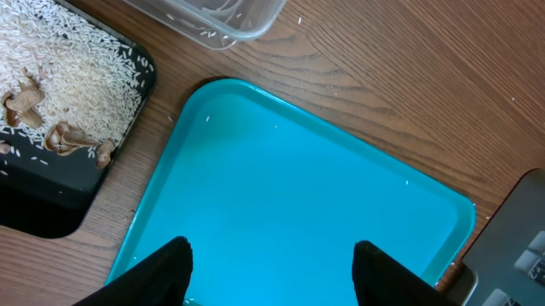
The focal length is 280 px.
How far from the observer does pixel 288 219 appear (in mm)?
325

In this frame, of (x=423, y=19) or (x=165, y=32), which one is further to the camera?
(x=423, y=19)

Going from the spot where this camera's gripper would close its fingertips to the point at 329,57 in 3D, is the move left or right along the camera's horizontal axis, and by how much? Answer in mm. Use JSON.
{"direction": "right", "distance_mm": 58}

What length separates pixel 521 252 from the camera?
1.180ft

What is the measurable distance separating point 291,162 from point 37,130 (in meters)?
0.239

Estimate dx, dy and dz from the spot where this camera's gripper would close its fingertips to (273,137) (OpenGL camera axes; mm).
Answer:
(1, 51, -196)

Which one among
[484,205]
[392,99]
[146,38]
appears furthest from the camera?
[484,205]

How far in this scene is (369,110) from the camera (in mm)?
310

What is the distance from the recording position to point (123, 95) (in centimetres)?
24.9

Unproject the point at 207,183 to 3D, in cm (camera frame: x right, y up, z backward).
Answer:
(-6.9, -3.1, -29.1)

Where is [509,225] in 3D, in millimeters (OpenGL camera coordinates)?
(329, -100, -381)

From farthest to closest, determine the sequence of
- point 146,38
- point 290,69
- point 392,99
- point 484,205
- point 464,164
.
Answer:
point 484,205, point 464,164, point 392,99, point 290,69, point 146,38

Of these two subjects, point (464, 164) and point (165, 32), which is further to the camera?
point (464, 164)

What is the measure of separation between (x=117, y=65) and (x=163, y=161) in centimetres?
9.3

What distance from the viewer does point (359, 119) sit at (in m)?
0.311

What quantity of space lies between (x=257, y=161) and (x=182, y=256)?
0.692ft

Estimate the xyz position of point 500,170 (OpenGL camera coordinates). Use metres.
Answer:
(0.314, -0.023, -0.379)

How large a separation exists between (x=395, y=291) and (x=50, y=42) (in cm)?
29.5

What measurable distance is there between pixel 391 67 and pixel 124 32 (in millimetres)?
266

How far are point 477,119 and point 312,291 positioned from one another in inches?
12.05

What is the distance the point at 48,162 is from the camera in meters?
0.253

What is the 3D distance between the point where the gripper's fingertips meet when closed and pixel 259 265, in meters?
0.262

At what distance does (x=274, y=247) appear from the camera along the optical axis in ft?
1.093

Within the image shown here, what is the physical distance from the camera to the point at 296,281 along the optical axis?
356mm

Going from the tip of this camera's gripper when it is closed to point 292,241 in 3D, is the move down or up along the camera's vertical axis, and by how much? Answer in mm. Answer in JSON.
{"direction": "down", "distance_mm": 73}

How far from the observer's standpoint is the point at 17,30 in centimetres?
21.9

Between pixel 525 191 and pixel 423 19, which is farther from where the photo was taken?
pixel 525 191
